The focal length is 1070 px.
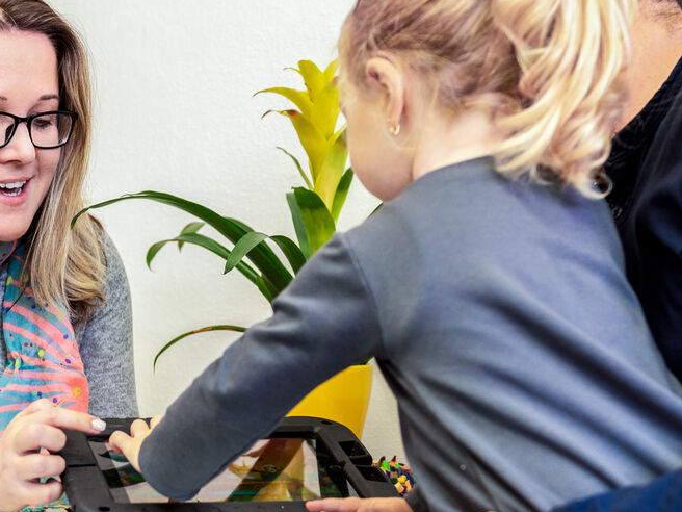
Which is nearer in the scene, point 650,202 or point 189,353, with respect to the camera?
point 650,202

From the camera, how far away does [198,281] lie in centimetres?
225

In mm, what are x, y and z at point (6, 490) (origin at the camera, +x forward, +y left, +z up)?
(994, 311, -218)

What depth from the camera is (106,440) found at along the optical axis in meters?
1.06

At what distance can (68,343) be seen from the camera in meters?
1.50

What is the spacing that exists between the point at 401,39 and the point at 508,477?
378mm

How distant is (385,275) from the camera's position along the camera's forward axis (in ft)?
2.64

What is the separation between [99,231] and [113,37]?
0.94 m

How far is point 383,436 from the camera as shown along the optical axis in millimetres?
1919

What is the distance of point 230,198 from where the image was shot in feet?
7.18

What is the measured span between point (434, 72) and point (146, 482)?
447mm

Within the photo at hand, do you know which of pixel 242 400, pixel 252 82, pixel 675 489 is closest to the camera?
pixel 675 489

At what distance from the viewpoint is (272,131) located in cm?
213

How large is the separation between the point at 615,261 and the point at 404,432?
8.9 inches

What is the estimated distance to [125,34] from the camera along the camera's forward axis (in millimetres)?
2468

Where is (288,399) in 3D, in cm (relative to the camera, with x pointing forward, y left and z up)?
(84, 4, -11)

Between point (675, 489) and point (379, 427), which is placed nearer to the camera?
point (675, 489)

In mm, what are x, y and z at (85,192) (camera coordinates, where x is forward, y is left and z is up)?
(2441, 582, 146)

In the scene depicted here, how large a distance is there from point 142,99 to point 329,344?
1.71 metres

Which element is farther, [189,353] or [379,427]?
[189,353]

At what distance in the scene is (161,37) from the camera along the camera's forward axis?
238 centimetres

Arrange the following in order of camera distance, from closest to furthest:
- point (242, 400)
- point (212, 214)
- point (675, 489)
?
point (675, 489)
point (242, 400)
point (212, 214)

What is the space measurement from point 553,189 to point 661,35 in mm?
311
